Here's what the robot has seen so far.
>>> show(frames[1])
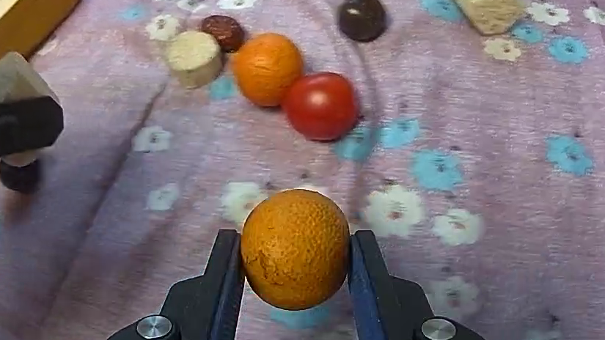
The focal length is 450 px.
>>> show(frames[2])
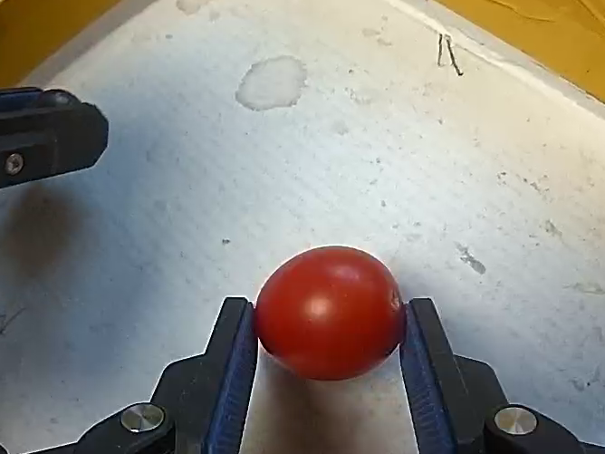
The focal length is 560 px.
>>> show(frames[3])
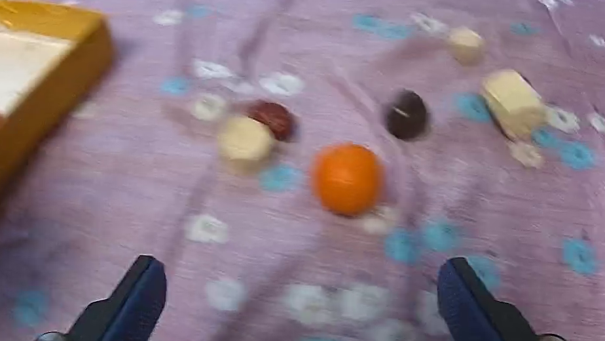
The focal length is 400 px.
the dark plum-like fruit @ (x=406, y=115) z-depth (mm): 215
